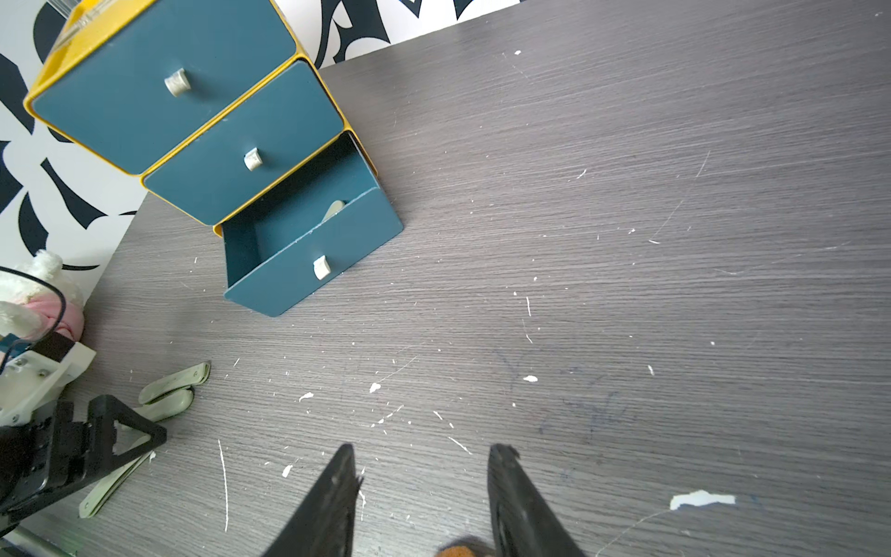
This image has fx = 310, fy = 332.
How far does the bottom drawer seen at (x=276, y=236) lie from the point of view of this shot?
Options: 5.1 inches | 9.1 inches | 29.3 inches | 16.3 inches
16.3 inches
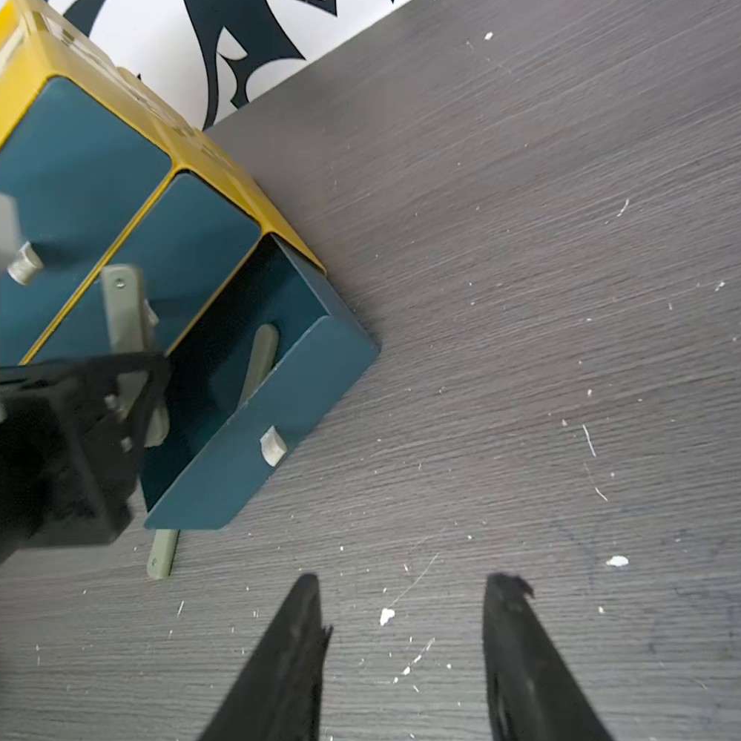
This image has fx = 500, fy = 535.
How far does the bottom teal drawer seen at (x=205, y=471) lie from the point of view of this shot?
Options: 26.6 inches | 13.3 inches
13.3 inches
